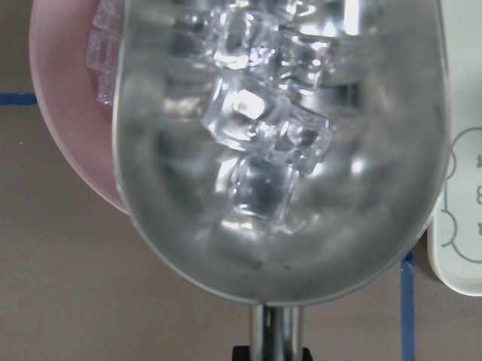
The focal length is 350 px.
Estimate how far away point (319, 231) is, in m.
0.13
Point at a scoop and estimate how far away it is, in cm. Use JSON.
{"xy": [282, 125], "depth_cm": 15.1}
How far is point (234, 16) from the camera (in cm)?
15.9
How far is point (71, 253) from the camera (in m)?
0.27
